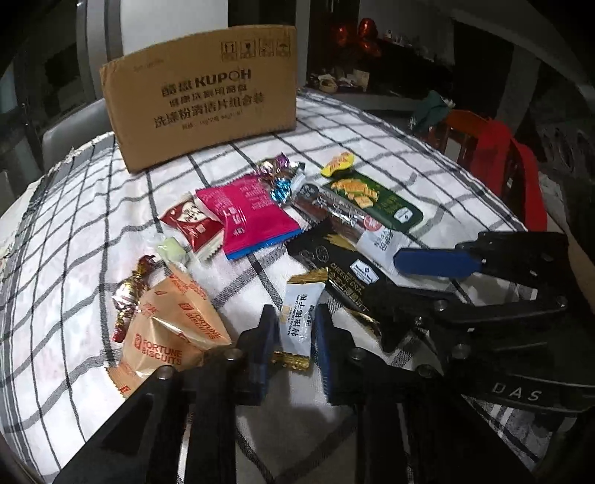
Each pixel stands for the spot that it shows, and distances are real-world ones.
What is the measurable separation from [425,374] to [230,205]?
14.8cm

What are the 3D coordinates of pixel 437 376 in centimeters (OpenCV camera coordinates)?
(5.0, 4.3, 6.0)

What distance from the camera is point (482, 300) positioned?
135 mm

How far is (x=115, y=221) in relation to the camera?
0.173 m

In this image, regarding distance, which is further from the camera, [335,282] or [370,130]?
[370,130]

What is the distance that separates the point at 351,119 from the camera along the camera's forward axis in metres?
0.341

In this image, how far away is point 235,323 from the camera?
12.4 cm

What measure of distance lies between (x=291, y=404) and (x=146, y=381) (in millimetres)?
72

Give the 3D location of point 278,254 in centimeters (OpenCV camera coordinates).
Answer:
(-1.1, 0.1, 15.7)

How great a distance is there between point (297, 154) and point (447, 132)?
46.1 centimetres

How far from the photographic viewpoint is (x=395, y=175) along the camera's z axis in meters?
0.231

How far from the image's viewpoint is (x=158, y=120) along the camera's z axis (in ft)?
0.622

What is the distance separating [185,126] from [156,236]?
0.144m

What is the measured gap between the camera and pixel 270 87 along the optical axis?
22.3 centimetres

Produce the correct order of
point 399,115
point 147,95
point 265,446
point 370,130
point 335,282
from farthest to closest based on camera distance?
point 399,115 → point 370,130 → point 147,95 → point 335,282 → point 265,446

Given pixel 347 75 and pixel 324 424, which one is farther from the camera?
pixel 347 75

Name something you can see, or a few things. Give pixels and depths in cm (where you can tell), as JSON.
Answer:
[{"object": "fortune biscuit bag", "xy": [171, 328], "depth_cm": 8.3}, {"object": "checked tablecloth", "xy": [74, 231]}]

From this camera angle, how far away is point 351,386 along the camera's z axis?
2.59 inches
